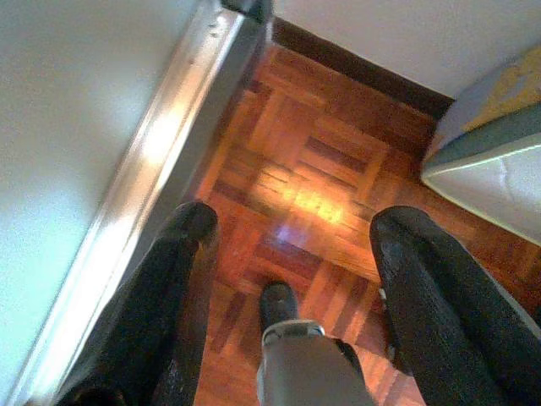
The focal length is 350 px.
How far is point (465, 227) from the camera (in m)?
0.673
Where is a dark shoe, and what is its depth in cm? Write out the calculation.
Pixel: (279, 306)
Opposite edges: (260, 307), (297, 304)
Size in the image = sqrt((297 - 260)^2 + (307 - 304)^2) = 37 px
True size ≈ 6.8 cm
Depth = focal length * true size / size in the image = 350 * 6.8 / 37 = 64.3 cm
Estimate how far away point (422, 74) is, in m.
0.570
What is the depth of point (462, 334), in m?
0.061
